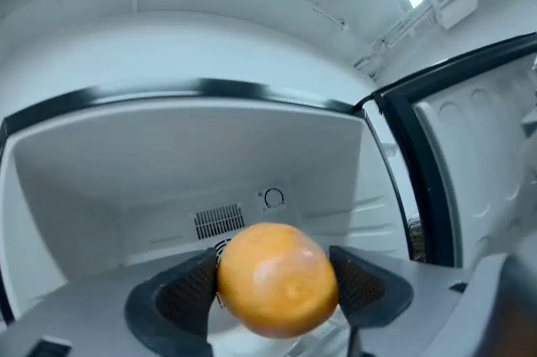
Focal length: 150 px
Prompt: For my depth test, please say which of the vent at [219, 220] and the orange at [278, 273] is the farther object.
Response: The vent.

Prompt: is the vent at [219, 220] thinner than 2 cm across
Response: No.

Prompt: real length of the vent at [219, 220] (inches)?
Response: 3.4 in.

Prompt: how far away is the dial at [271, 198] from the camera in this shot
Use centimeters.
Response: 32.6 cm.

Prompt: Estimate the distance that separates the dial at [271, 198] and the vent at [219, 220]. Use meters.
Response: 0.118 m.

